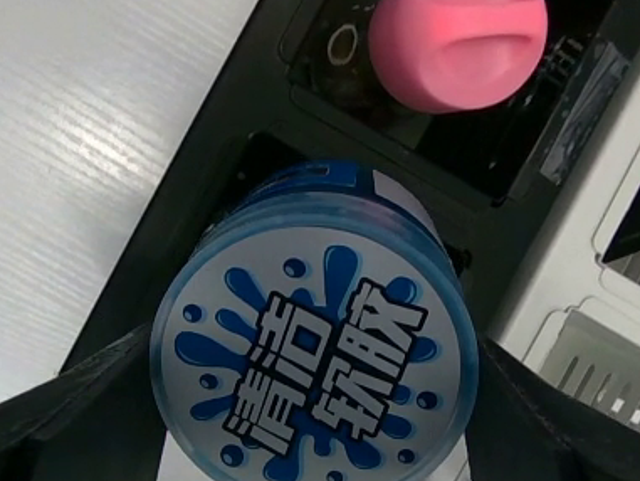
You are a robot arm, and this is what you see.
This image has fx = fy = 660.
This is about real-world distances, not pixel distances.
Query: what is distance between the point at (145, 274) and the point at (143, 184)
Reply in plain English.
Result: Somewhere around 13.0 centimeters.
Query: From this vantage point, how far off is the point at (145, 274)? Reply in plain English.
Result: The depth is 18.3 centimeters.
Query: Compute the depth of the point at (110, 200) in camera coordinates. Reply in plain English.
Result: Estimated at 30.2 centimeters.
